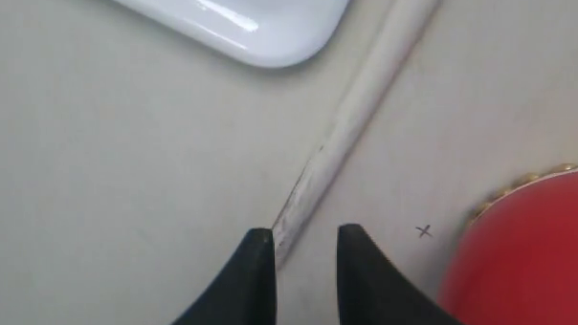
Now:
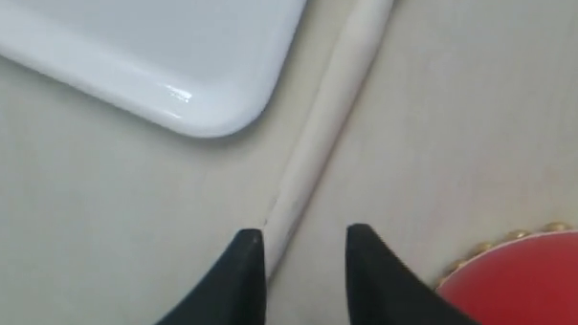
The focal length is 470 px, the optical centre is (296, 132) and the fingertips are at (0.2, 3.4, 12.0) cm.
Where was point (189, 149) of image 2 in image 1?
[252, 77]
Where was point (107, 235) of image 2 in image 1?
[171, 155]
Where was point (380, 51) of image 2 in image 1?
out of view
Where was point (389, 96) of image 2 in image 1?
[454, 31]
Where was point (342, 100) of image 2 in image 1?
[406, 35]
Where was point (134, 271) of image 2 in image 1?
[195, 189]
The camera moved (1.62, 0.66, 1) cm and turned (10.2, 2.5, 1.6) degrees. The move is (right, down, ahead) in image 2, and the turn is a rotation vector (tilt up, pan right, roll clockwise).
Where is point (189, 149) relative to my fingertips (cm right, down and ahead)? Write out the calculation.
In image 1: (252, 77)
Lens distortion: small
Corrected for the turn = (252, 77) rotated by (-10.2, -2.5, -1.6) degrees = (231, 162)
Disparity in x = 231 - 189 = 42 px
Pixels from centre = 231 - 296 = -65 px
Depth = (focal length · move right - pixels from centre · move ahead) / disparity = (470 · 1.62 - (-65) · 1) / 42 = (761.4 - (-65)) / 42 = 826.4 / 42 = 19.7 cm
Right of the camera = (x - centre x) · depth / focal length = (189 - 296) · 19.7 / 470 = -4.5 cm
Down from the camera = (y - centre y) · depth / focal length = (149 - 132) · 19.7 / 470 = 0.7 cm
From the fingertips = (right, down, depth) - fingertips = (-4.5, 0.7, 19.7) - (0.2, 3.4, 12.0) = (-4.7, -2.7, 7.7) cm
Would the fingertips close on that exact spot? no
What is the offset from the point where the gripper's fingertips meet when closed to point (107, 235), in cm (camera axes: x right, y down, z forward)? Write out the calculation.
In image 1: (171, 155)
Lens distortion: small
Corrected for the turn = (171, 155) rotated by (-10.2, -2.5, -1.6) degrees = (147, 245)
Disparity in x = 147 - 107 = 40 px
Pixels from centre = 147 - 296 = -149 px
Depth = (focal length · move right - pixels from centre · move ahead) / disparity = (470 · 1.62 - (-149) · 1) / 40 = (761.4 - (-149)) / 40 = 910.4 / 40 = 22.8 cm
Right of the camera = (x - centre x) · depth / focal length = (107 - 296) · 22.8 / 470 = -9.2 cm
Down from the camera = (y - centre y) · depth / focal length = (235 - 132) · 22.8 / 470 = 5.0 cm
From the fingertips = (right, down, depth) - fingertips = (-9.2, 5.0, 22.8) - (0.2, 3.4, 12.0) = (-9.4, 1.6, 10.8) cm
Would the fingertips close on that exact spot? no
